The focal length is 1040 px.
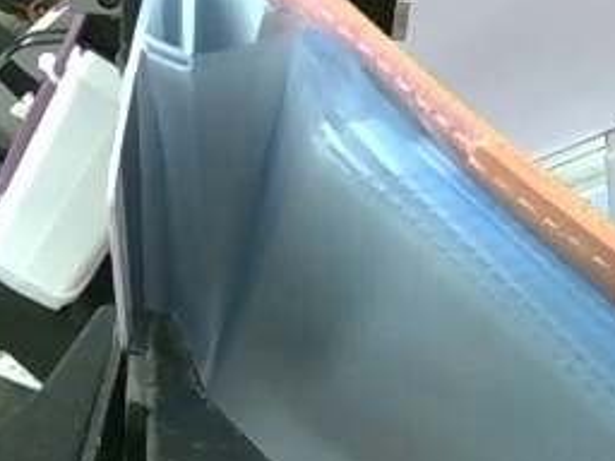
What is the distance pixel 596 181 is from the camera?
737mm

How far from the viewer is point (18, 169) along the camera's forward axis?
0.446 meters

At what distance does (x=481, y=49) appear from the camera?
2.403 feet

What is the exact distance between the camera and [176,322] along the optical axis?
135 mm

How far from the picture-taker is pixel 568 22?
2.319ft

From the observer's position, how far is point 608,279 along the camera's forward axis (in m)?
0.107

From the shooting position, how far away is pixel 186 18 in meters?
0.119

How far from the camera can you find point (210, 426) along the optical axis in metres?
0.100
